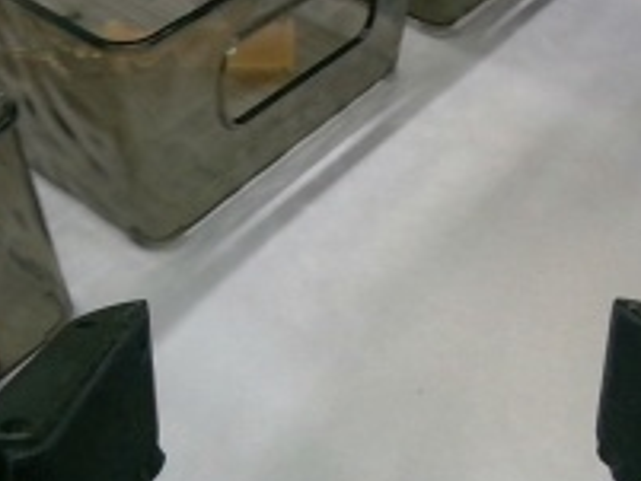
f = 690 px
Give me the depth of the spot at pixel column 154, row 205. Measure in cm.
21.8 cm
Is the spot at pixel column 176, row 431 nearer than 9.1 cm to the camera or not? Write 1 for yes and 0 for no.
0
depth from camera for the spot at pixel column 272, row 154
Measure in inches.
10.2 in
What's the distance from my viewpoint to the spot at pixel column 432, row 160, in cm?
27.3 cm
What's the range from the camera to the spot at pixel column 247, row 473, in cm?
18.0 cm
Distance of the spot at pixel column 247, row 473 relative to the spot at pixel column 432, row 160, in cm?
14.6 cm
